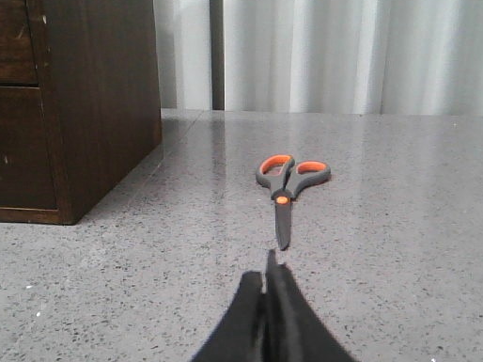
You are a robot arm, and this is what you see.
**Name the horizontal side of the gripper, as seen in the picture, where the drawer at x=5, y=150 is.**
left

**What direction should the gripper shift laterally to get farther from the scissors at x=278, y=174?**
left

